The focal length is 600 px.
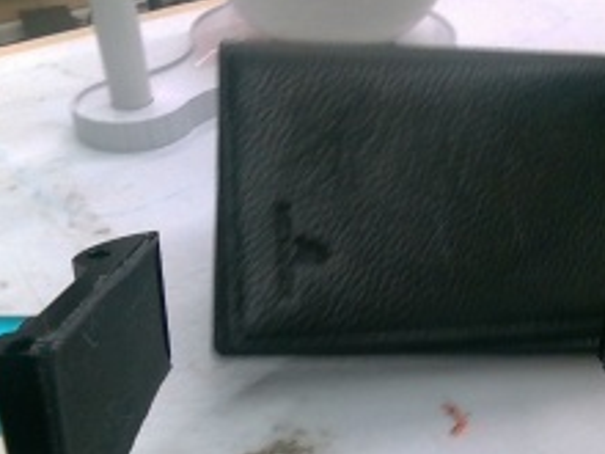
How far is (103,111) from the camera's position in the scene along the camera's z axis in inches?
11.63

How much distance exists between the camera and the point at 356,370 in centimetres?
18.1

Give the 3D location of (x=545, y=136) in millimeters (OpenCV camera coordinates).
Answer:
(78, -29, 187)

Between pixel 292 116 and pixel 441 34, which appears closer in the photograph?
pixel 292 116

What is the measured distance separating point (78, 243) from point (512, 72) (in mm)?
169

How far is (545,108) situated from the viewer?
19.0cm

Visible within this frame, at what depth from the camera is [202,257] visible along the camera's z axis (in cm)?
22.5

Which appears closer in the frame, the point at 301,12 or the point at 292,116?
the point at 292,116

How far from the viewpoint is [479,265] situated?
0.171 m

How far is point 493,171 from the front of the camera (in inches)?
7.13

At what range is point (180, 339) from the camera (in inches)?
7.51

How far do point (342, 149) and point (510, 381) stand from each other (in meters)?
0.086

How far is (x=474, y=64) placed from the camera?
19.4 cm

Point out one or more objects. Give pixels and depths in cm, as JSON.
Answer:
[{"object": "case", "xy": [479, 191], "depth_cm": 17.9}]

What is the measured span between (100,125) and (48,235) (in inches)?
2.83

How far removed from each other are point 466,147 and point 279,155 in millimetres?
58

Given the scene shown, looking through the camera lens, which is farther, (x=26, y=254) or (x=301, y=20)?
(x=301, y=20)

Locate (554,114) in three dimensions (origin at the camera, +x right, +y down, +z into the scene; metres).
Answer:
(0.081, -0.036, 0.190)
